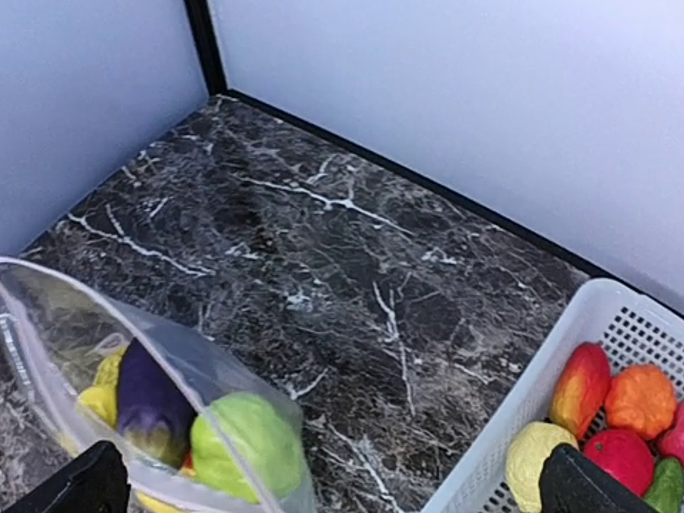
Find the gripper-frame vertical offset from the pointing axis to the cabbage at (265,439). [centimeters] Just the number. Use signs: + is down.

12.7

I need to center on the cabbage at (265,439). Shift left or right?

left

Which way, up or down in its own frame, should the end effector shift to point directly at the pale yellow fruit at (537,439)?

down

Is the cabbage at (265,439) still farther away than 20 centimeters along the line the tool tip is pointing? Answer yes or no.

No.

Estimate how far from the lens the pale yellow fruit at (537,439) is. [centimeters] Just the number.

38.0

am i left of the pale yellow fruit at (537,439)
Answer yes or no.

Yes.

